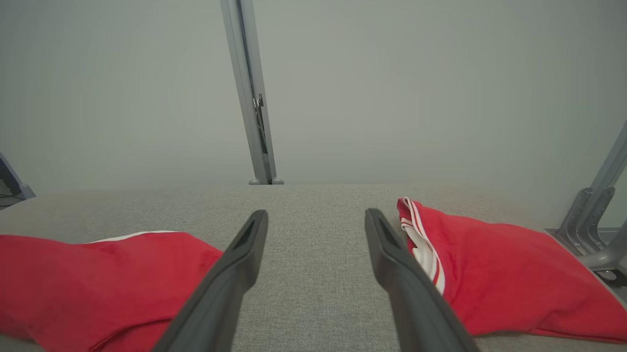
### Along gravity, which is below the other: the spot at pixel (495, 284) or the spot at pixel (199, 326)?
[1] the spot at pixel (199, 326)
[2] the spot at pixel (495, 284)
[2]

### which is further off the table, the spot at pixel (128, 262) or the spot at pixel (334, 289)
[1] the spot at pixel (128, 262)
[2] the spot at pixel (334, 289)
[1]

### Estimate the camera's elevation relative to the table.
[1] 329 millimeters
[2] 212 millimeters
[2]

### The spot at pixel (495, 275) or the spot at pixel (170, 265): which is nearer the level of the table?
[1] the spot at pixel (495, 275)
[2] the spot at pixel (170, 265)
[1]

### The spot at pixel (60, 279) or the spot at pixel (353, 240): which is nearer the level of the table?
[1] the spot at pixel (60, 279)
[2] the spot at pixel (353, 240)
[2]

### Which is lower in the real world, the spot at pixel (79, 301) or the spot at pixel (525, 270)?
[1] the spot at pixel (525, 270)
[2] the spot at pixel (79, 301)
[1]

